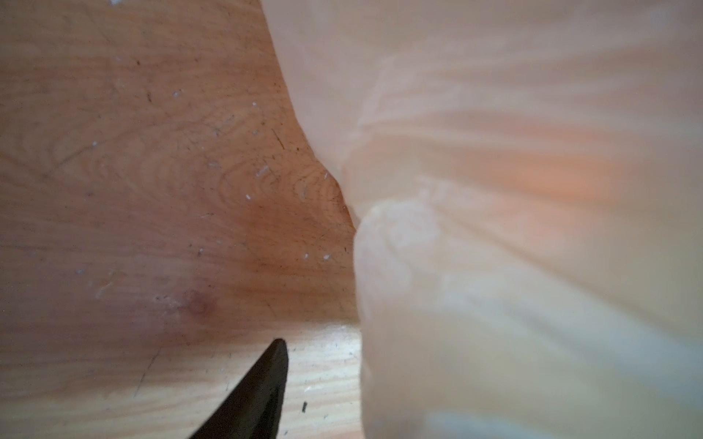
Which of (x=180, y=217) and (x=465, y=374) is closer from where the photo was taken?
(x=180, y=217)

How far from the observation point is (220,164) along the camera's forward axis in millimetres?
103

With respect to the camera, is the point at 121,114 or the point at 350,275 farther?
the point at 350,275

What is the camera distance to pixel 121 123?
0.298 feet

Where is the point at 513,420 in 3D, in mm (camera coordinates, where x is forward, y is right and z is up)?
(130, 82, -103)

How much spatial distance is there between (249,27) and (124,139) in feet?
0.208

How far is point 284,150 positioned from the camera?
0.110 m

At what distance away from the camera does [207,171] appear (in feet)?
0.333

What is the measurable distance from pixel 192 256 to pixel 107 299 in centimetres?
3.2

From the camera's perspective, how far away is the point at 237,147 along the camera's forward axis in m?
0.104

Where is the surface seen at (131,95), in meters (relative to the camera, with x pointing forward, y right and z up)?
(0.091, -0.084, 0.040)

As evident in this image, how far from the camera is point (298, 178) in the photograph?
0.114 m

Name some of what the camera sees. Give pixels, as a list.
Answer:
- film [532, 266]

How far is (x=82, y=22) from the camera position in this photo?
8.5cm

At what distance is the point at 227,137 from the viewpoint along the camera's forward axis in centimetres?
10.3

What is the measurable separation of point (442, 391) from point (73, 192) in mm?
144

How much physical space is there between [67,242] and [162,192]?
0.034m

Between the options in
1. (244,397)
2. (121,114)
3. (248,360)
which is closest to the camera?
(244,397)
